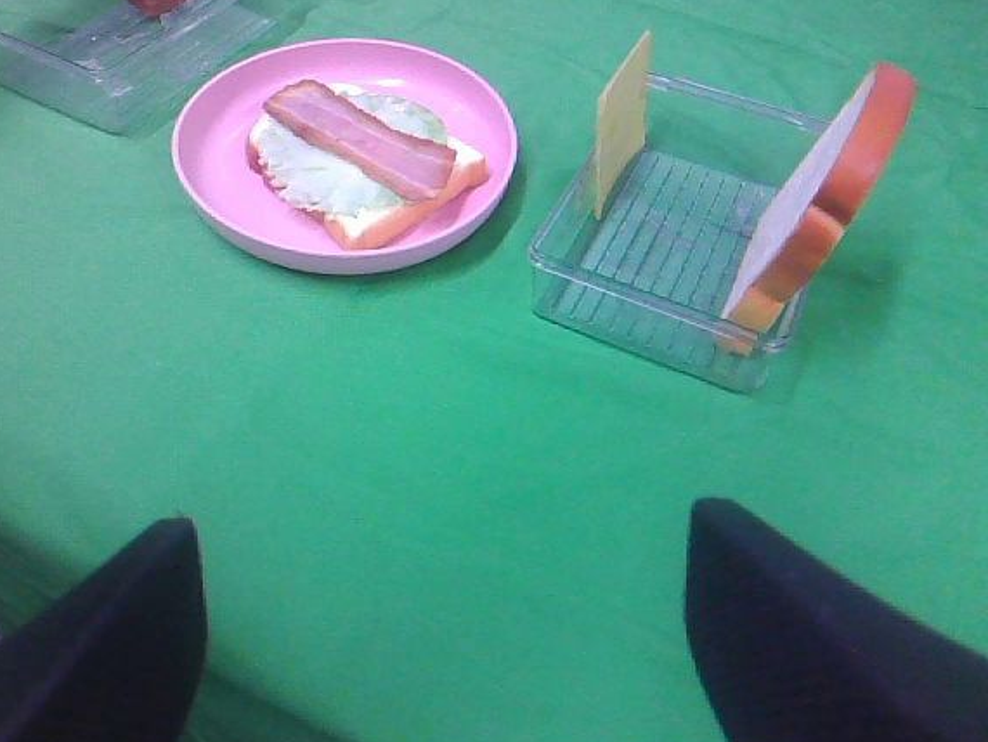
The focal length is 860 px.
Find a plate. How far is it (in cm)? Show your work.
Location: (231, 196)
Edge pixels: (174, 156), (515, 156)
Apparent span = 515 - 174 = 341 px
Real span: about 20.1 cm
Depth = focal length * real span / apparent span = 860 * 20.1 / 341 = 50.7 cm
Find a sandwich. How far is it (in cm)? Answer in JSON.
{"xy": [361, 158], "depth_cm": 50.1}
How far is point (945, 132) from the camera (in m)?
0.593
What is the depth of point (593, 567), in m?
0.374
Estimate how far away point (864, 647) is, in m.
0.080
